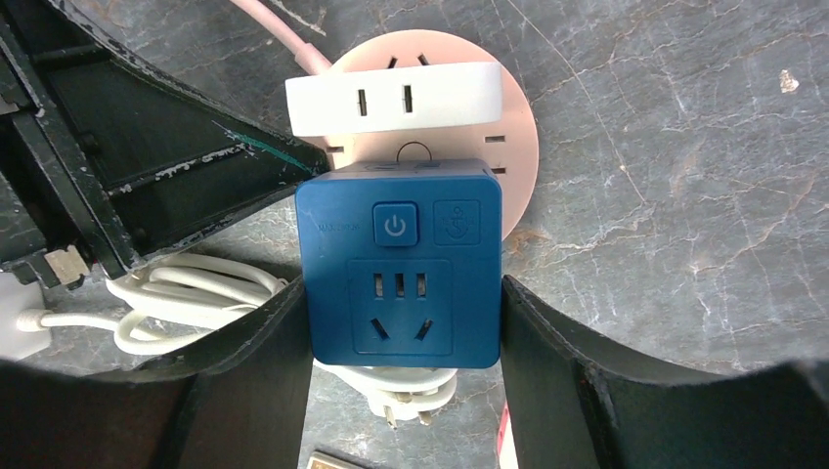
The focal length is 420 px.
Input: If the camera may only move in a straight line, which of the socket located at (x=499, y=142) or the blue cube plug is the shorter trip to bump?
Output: the blue cube plug
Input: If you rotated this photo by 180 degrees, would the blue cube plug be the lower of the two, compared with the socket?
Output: no
